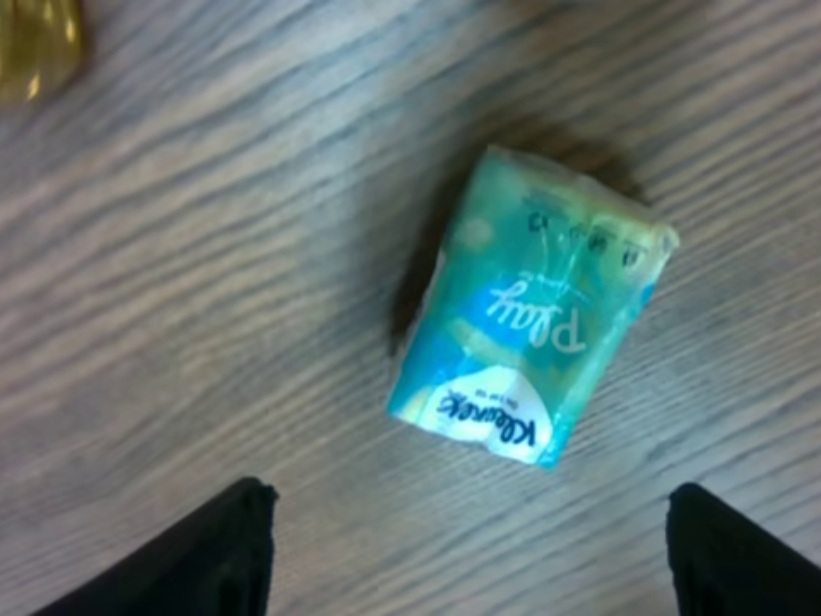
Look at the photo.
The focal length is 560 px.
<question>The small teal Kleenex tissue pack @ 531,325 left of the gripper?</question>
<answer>no</answer>
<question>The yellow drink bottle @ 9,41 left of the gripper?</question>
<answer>yes</answer>
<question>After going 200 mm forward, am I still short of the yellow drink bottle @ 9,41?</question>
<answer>no</answer>
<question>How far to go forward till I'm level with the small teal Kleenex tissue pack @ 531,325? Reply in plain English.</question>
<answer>Counting only the direction the gripper points, the small teal Kleenex tissue pack @ 531,325 is ahead of the jaw tips by 49 mm.</answer>
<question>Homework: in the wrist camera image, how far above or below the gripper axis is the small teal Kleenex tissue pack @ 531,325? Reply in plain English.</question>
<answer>The up/down offset of the small teal Kleenex tissue pack @ 531,325 from the tool axis, in the end effector's frame, is 11 mm up.</answer>
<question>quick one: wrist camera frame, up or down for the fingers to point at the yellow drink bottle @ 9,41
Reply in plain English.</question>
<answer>As shown by the wrist cam, the gripper reaches the yellow drink bottle @ 9,41 in aim by moving up.</answer>
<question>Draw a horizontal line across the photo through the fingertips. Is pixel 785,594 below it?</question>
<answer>Yes.</answer>
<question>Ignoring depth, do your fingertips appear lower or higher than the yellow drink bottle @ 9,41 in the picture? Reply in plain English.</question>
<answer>The fingertips are lower in the picture.</answer>
